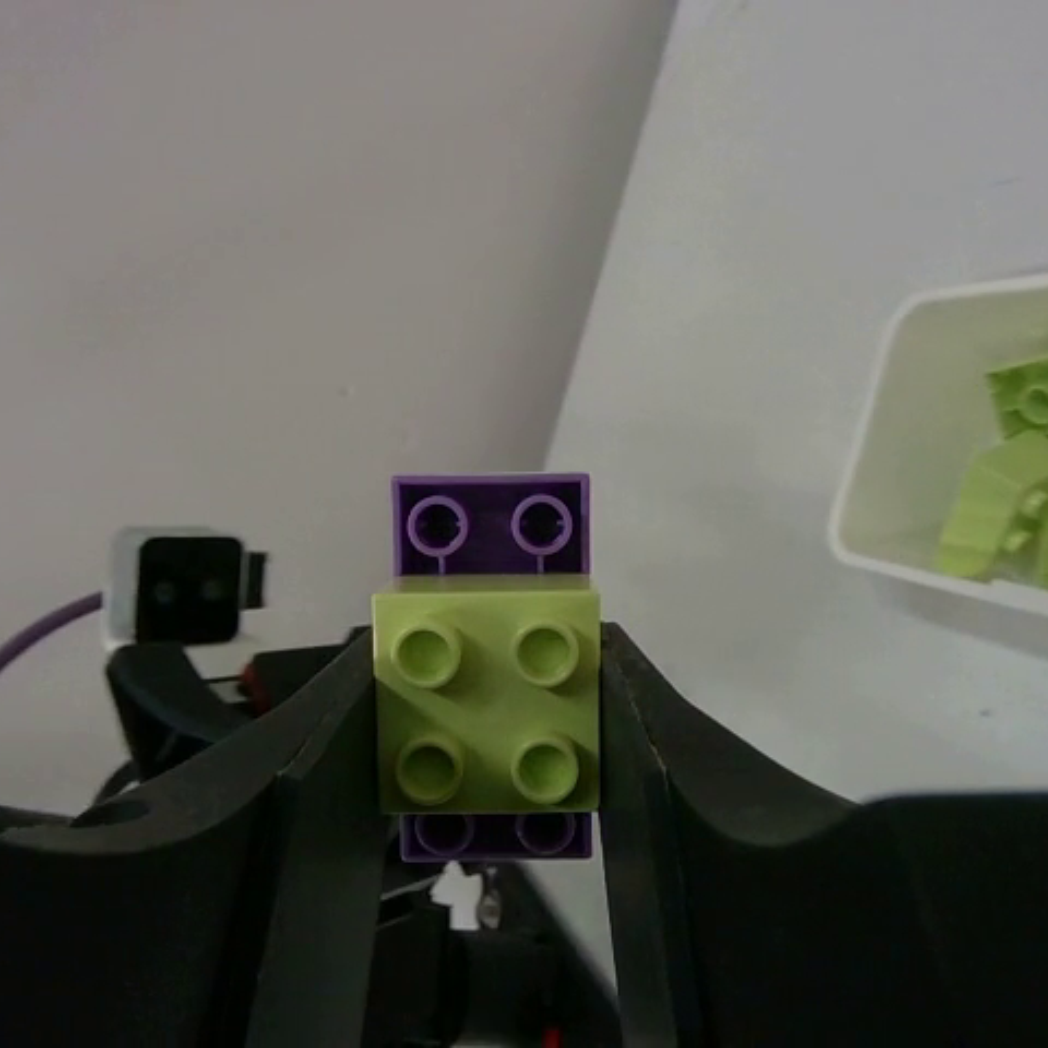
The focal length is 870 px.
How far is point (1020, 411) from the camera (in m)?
0.29
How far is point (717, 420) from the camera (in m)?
0.50
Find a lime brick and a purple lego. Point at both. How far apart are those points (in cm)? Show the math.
Lime brick: at (487, 660), depth ≈ 11.7 cm
Purple lego: at (511, 522), depth ≈ 13.4 cm
Offset in the image plane ≈ 1.9 cm
Depth offset = 13.4 - 11.7 = 1.7 cm
Total distance = √(offset in the image plane² + depth offset²) = √(1.9² + 1.7²) = 2.5 cm
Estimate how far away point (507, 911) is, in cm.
57.1
